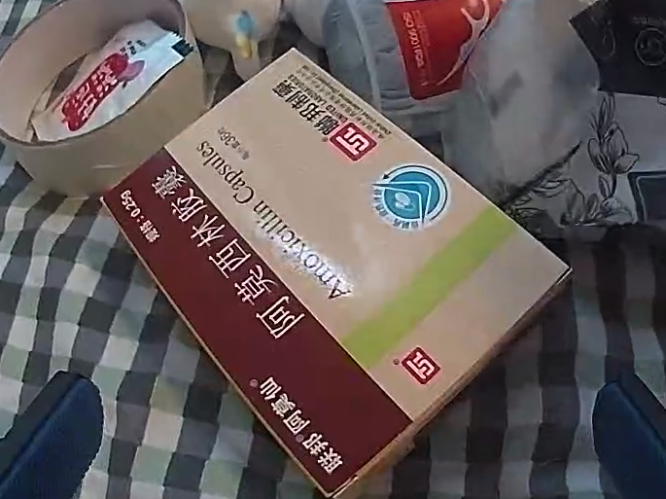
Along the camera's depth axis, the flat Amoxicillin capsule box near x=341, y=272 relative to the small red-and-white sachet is closer.
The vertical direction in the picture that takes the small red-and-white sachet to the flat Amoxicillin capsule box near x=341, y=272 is down.
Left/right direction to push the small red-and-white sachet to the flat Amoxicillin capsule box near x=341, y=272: right.
